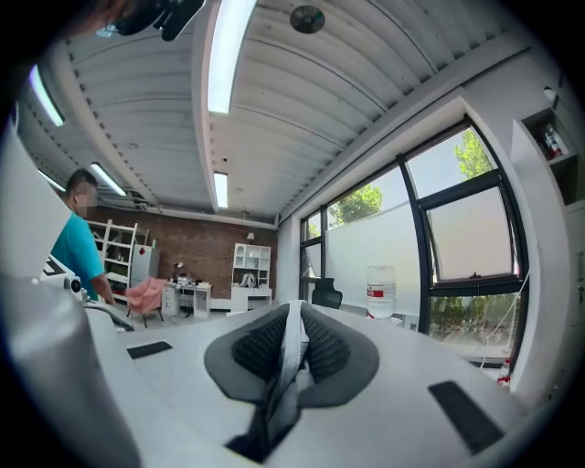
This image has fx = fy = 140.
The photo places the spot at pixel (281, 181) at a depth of 9 feet.
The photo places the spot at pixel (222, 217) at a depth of 13 feet.
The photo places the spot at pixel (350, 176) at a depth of 7 feet.
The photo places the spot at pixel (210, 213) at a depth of 13 feet.
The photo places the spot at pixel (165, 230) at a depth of 11 feet.
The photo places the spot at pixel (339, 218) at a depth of 8 feet.
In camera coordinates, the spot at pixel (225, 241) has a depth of 13 feet.
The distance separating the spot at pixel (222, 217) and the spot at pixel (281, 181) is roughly 8 feet.
